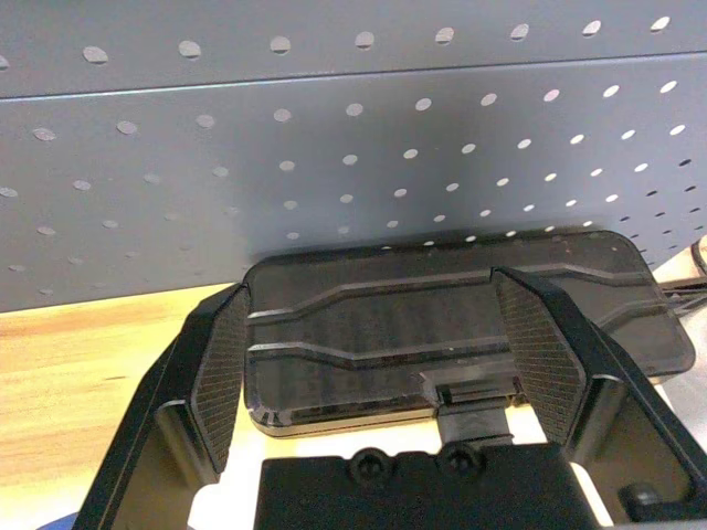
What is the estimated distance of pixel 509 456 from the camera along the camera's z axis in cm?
6.5

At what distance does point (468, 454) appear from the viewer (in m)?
0.065
